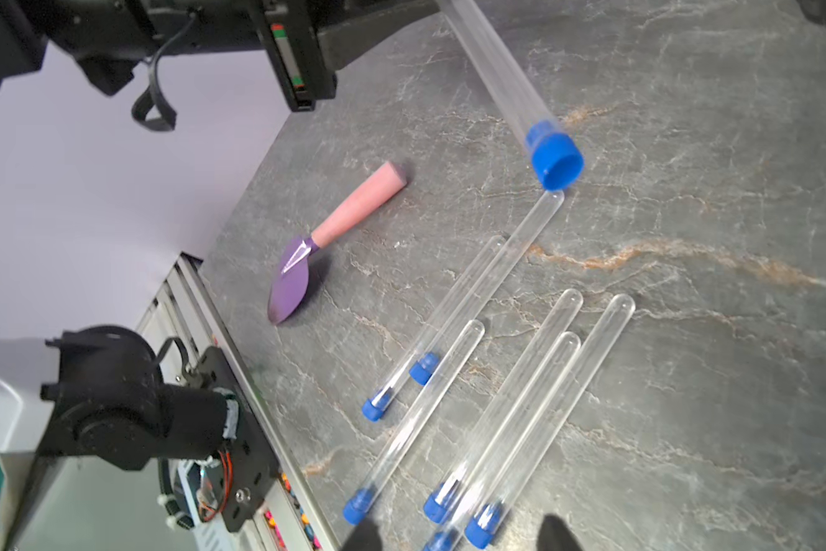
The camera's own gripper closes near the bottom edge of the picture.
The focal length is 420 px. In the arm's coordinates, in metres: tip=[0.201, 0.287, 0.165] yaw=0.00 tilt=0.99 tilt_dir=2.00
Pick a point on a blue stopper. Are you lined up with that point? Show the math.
Blue stopper: pixel (355, 511)
Where the gripper would land if lowered vertically: (620, 520)
Gap right in the image ≈ -0.176 m
Gap up in the image ≈ 0.000 m
Image right, in the arm's axes = (cos(yaw), sin(yaw)) = (cos(0.00), sin(0.00)) = (1.000, 0.000)
Image up, in the arm's axes = (-sin(yaw), cos(yaw)) = (0.000, 1.000)
Move = gap right * image right + gap up * image up = -0.176 * (1.000, 0.000) + 0.000 * (0.000, 1.000) = (-0.176, 0.000) m
Goal = tip + move = (0.201, 0.287) + (-0.176, 0.000) = (0.025, 0.287) m
Length of the move = sqrt((-0.176)^2 + 0.000^2) = 0.176 m
Lined up (within 0.02 m)? 0.176 >= 0.02, so no
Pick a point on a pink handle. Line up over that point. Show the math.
Pink handle: pixel (380, 187)
Where the gripper would land if lowered vertically: (620, 520)
Gap right in the image ≈ -0.166 m
Gap up in the image ≈ 0.247 m
Image right, in the arm's axes = (cos(yaw), sin(yaw)) = (cos(0.00), sin(0.00)) = (1.000, 0.000)
Image up, in the arm's axes = (-sin(yaw), cos(yaw)) = (0.000, 1.000)
Move = gap right * image right + gap up * image up = -0.166 * (1.000, 0.000) + 0.247 * (0.000, 1.000) = (-0.166, 0.247) m
Goal = tip + move = (0.201, 0.287) + (-0.166, 0.247) = (0.035, 0.534) m
Length of the move = sqrt((-0.166)^2 + 0.247^2) = 0.298 m
Lined up already (within 0.02 m)? 0.298 >= 0.02, so no
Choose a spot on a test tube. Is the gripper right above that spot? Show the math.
Test tube: pixel (430, 397)
Where the gripper would land if lowered vertically: (620, 520)
Gap right in the image ≈ -0.119 m
Gap up in the image ≈ 0.070 m
Image right, in the arm's axes = (cos(yaw), sin(yaw)) = (cos(0.00), sin(0.00)) = (1.000, 0.000)
Image up, in the arm's axes = (-sin(yaw), cos(yaw)) = (0.000, 1.000)
Move = gap right * image right + gap up * image up = -0.119 * (1.000, 0.000) + 0.070 * (0.000, 1.000) = (-0.119, 0.070) m
Goal = tip + move = (0.201, 0.287) + (-0.119, 0.070) = (0.082, 0.357) m
Length of the move = sqrt((-0.119)^2 + 0.070^2) = 0.138 m
Lined up (within 0.02 m)? 0.138 >= 0.02, so no
